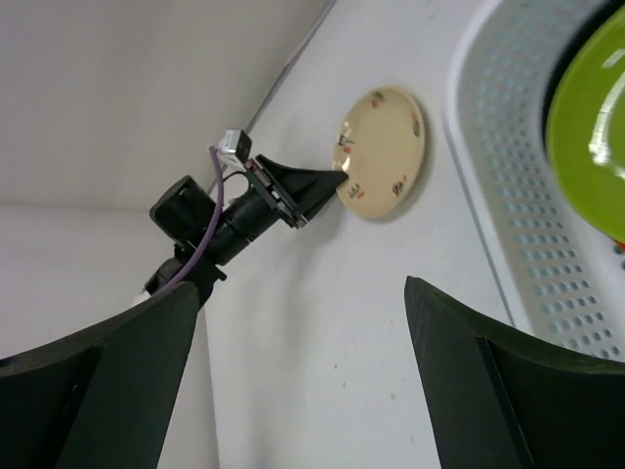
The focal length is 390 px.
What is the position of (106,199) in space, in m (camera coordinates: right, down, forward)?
(-0.538, -0.097, 0.994)

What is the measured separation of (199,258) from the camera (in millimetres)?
464

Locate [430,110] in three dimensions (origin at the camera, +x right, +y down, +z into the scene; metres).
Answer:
(0.121, -0.132, 0.401)

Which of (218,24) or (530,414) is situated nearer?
(530,414)

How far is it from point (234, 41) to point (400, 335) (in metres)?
0.53

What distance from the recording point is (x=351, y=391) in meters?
0.49

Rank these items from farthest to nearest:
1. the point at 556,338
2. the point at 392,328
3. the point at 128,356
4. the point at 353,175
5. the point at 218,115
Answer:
1. the point at 218,115
2. the point at 353,175
3. the point at 392,328
4. the point at 556,338
5. the point at 128,356

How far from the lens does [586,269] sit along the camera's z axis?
0.26 metres

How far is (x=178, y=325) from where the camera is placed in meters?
0.13

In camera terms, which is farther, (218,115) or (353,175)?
(218,115)

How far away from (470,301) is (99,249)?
3.046ft

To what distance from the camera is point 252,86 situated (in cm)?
73.5

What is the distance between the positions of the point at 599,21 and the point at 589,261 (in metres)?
0.15

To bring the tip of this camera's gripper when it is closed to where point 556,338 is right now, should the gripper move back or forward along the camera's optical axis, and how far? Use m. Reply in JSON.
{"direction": "forward", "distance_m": 0.074}

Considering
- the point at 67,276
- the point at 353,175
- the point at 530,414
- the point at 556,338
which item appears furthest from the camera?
the point at 67,276

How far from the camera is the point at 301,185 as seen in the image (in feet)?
1.62

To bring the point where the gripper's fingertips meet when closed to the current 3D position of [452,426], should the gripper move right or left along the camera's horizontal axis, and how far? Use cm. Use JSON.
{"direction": "right", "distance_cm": 4.1}

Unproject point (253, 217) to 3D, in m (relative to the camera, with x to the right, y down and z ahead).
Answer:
(-0.077, -0.025, 0.488)

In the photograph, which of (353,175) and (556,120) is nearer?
(556,120)

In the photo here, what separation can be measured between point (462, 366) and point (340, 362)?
44.1 cm

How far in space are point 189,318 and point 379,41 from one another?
447 mm

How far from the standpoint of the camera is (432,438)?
382 mm

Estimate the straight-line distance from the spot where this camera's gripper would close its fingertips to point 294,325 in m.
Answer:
0.48

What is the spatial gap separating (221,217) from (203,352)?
614mm

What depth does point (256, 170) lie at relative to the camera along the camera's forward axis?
488 mm

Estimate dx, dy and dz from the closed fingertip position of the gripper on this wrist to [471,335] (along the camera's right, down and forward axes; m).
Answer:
(0.041, 0.003, -0.061)

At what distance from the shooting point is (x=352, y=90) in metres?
0.51
